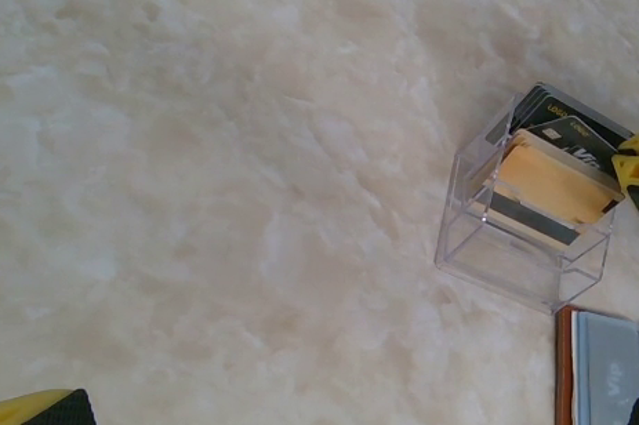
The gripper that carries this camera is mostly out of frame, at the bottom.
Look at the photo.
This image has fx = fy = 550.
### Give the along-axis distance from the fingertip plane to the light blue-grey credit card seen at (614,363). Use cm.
24.3 cm

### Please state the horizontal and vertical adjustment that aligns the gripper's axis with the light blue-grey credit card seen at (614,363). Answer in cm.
18.7 cm right and 19.5 cm down

